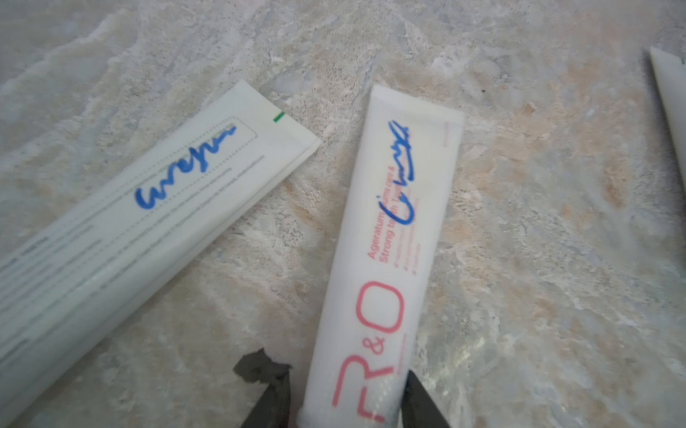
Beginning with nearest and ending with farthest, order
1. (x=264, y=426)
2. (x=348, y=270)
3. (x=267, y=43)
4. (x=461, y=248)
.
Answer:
(x=264, y=426) → (x=348, y=270) → (x=461, y=248) → (x=267, y=43)

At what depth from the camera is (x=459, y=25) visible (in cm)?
16.8

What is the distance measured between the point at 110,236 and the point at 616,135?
24.9 cm

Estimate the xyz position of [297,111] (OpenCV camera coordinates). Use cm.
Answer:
(-2.2, -4.6, 13.4)

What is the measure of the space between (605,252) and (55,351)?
0.710 feet

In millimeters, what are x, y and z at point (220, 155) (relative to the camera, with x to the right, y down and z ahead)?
(-51, -23, 115)

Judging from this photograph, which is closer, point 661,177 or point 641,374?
point 641,374

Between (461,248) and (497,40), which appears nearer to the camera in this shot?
(461,248)

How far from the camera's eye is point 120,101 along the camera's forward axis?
0.124 metres

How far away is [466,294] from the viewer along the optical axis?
11.4 centimetres

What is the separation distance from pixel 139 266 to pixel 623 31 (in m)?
0.309

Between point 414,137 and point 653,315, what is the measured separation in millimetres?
133

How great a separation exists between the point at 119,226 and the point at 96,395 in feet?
0.170

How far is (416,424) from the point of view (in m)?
0.070

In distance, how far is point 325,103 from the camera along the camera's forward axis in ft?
0.451

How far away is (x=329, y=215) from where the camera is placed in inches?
4.65

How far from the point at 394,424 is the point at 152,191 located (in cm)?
11.2

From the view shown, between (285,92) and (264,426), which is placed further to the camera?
(285,92)

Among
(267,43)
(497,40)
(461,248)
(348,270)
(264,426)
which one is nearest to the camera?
(264,426)

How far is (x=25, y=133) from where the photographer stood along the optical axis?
115 millimetres

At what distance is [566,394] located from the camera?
0.105m

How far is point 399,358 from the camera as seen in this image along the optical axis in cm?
8.4

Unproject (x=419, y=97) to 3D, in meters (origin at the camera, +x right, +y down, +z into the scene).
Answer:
(0.040, -0.057, 0.146)
